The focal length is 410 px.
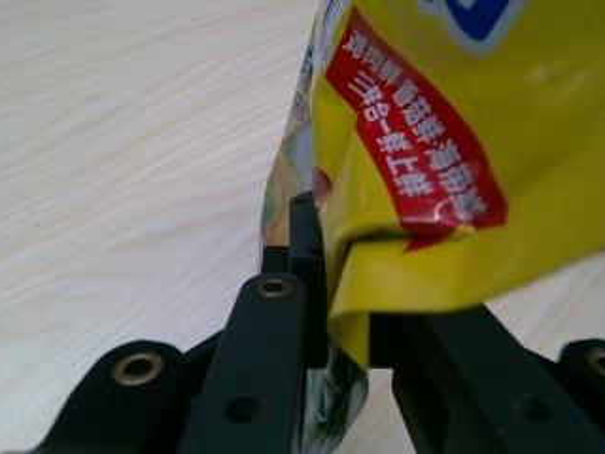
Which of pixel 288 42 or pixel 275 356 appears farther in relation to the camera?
pixel 288 42

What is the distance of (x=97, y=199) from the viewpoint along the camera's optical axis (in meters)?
0.209

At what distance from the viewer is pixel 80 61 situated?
0.936 feet

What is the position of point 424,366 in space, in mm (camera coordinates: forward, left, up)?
(72, -21, -24)

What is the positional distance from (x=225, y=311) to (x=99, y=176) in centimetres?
10.7

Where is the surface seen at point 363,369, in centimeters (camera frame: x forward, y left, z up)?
(8.0, -1.2, -2.8)

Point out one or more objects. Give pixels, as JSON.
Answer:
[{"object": "pouch", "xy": [509, 142]}]

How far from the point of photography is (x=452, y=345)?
0.202 feet

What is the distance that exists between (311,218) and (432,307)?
1.62 inches

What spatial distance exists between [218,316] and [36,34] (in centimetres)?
27.3

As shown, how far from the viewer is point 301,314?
0.225 feet

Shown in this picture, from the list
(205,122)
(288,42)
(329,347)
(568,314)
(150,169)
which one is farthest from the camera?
(288,42)

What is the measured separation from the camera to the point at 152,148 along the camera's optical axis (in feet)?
0.770

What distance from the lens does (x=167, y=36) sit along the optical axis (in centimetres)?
31.4

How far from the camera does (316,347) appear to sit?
0.081 m

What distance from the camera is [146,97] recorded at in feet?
0.867

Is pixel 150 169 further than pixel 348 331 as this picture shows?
Yes

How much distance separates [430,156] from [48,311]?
0.169 metres
